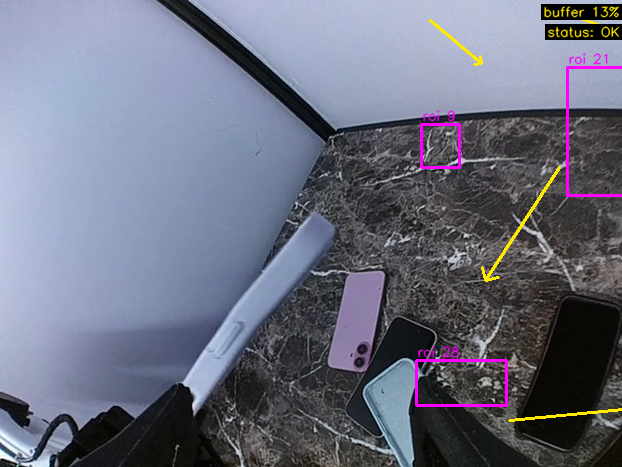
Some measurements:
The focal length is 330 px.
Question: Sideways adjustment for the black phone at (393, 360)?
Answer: 4.3 inches to the right

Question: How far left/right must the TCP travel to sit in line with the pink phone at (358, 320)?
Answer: 3.0 inches to the right

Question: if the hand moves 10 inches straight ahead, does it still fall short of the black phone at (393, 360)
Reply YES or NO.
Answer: NO

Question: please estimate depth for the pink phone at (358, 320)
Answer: ~17.7 inches

